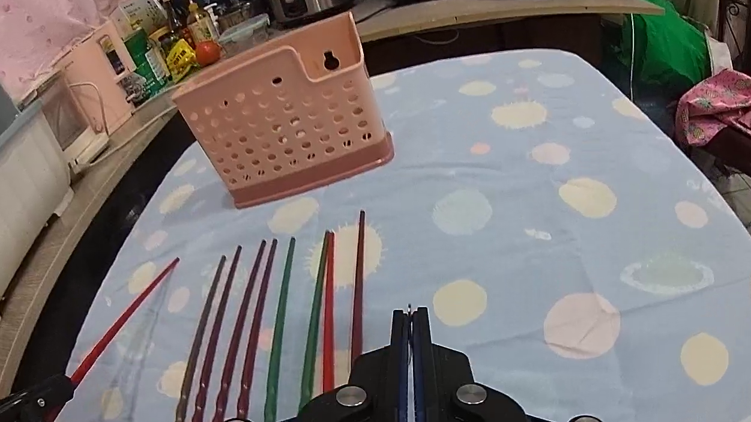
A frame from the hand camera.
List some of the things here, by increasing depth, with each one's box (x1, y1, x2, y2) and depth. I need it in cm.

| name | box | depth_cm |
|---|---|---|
| green chopstick | [299, 231, 329, 412] | 21.1 |
| pink plastic basket | [173, 13, 394, 208] | 31.0 |
| red tomato | [195, 41, 222, 67] | 85.1 |

